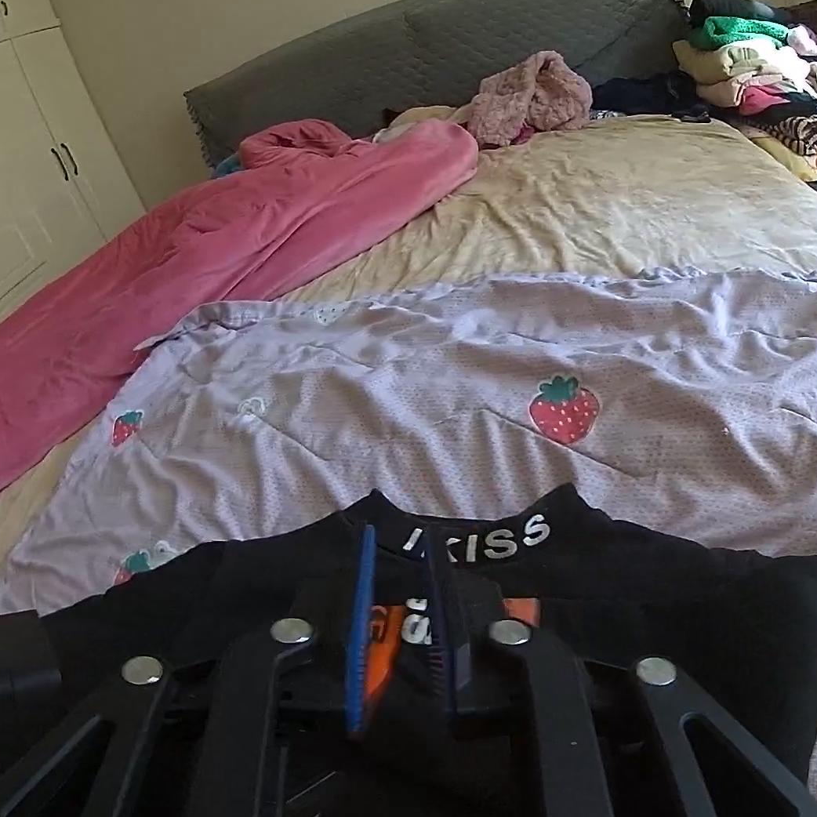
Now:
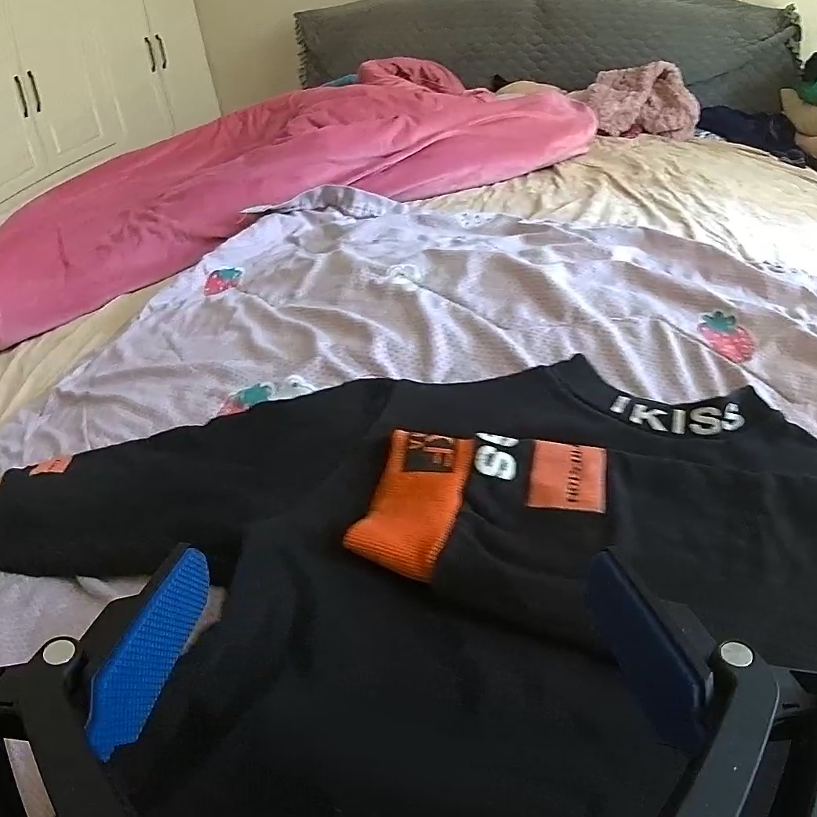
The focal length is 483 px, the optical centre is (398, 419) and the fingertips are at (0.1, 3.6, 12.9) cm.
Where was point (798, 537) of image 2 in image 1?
[597, 683]
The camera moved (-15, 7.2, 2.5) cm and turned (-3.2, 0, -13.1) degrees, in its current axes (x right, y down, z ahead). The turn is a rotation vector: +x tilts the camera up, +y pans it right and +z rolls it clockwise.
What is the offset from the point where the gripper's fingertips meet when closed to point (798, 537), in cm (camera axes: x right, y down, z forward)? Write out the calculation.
Same point in image 1: (597, 683)
Lens distortion: too large to triangulate
Depth by eye ≈ 19.4 cm
Right of the camera ≈ 22.4 cm
Down from the camera ≈ 6.6 cm
From the fingertips = (right, down, depth) − fingertips = (22.4, 6.6, 19.4) − (0.1, 3.6, 12.9) = (22.3, 3.0, 6.5) cm
Between the fingers? no
